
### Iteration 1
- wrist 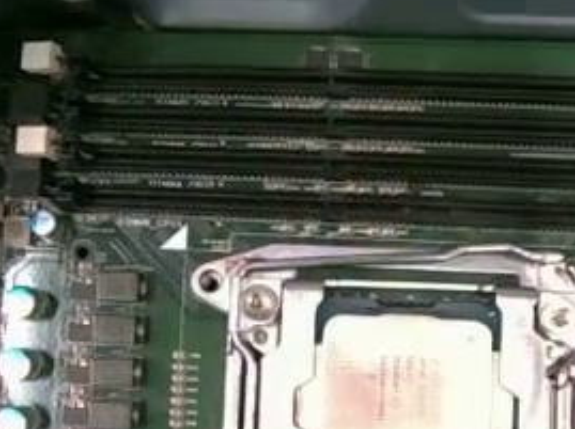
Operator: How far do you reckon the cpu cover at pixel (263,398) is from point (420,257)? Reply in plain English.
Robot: Looks like 49 mm.

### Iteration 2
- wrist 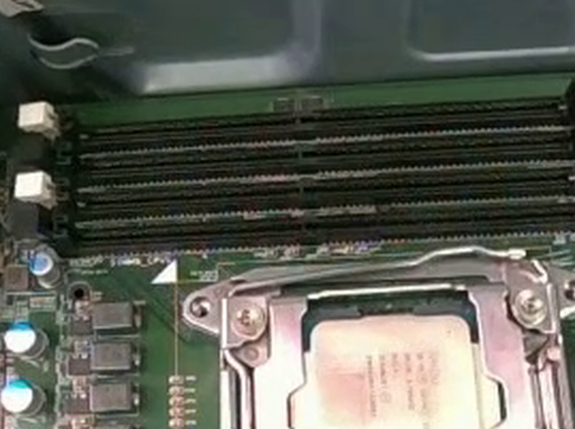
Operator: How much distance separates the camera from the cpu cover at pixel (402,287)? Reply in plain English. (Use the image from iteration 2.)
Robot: It's about 210 mm away.
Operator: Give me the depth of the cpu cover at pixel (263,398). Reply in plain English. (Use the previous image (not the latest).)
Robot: I'd estimate 195 mm.
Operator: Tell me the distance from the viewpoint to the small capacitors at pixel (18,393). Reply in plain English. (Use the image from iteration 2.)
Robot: The small capacitors at pixel (18,393) sits about 201 mm away.
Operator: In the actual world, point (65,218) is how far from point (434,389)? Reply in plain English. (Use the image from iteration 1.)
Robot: Looks like 98 mm.
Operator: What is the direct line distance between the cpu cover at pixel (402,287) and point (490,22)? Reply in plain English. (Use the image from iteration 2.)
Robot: Around 71 mm, point to point.
